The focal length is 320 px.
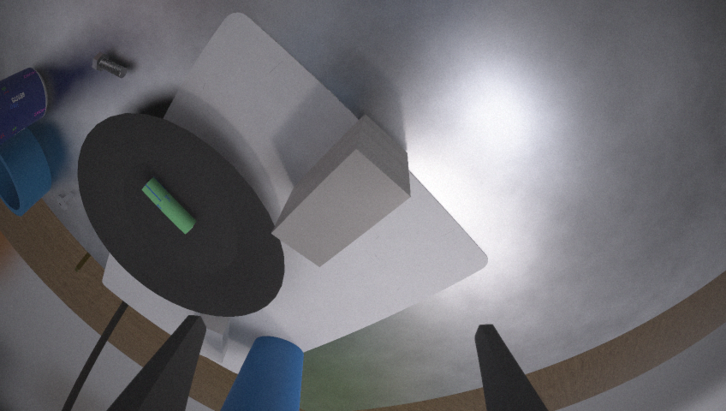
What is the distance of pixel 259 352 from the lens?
30.6cm

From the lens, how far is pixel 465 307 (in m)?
0.27

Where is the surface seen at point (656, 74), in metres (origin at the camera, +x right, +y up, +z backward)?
(0.194, 0.087, -0.131)

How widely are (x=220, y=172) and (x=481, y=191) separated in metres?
0.17

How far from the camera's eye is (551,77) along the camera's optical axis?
14.9 centimetres

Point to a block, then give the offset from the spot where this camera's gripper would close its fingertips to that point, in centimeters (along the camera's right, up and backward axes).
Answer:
[345, 193], offset (0.1, 4.9, -4.8)

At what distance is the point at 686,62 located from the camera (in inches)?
4.67

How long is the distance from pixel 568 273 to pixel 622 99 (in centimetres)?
15.7

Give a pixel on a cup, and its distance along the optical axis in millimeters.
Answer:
[268,378], 278 millimeters

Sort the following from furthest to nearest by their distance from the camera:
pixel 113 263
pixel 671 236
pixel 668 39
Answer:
pixel 113 263 > pixel 671 236 > pixel 668 39

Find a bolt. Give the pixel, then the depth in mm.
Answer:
(108, 65), 152 mm

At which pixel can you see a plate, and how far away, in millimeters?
[207,188], 209 millimeters

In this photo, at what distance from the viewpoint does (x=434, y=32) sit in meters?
0.14

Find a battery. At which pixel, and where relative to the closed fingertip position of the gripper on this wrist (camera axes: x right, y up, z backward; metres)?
(169, 205), offset (-0.137, 0.044, -0.107)

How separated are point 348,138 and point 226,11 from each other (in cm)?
10.4

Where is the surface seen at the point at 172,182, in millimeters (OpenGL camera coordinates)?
(-145, 17, -209)

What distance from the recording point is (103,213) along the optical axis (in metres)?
0.22

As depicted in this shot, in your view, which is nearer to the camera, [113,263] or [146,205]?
[146,205]

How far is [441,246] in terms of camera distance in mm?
225

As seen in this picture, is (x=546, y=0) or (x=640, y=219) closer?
(x=546, y=0)

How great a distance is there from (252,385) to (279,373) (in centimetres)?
3.3

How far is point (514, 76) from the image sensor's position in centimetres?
15.3
